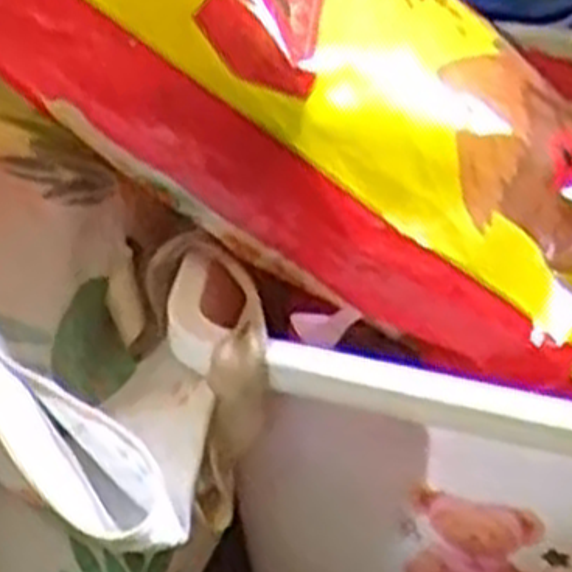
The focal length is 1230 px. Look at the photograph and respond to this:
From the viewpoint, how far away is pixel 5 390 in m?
0.549

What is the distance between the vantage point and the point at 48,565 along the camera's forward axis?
2.173ft

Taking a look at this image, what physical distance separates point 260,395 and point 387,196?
0.119 m

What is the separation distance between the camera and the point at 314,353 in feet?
2.075

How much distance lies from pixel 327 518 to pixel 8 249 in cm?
23.2

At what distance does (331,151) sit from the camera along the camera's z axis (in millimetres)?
583

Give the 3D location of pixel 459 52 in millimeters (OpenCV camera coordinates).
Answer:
(92, -125, 662)

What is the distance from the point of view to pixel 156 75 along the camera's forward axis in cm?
52.7

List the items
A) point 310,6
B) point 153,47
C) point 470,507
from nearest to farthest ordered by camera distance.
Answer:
point 153,47
point 310,6
point 470,507

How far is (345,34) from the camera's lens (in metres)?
0.607

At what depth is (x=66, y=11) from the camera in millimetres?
508

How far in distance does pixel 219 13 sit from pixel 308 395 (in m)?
0.196

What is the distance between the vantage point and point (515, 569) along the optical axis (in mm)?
666

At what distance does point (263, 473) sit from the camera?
0.685 metres

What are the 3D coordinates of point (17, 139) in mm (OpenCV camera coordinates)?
(-143, -79, 649)

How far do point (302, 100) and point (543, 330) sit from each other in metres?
0.178

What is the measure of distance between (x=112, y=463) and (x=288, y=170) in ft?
0.524

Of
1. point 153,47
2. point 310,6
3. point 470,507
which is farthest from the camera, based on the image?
point 470,507

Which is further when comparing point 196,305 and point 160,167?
point 196,305

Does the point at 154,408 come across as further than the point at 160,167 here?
Yes

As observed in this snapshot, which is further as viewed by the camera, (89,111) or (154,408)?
(154,408)

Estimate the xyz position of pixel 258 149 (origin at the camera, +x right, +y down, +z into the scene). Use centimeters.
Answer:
(-1.2, -6.2, 55.8)

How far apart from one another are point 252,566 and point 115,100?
34.2cm
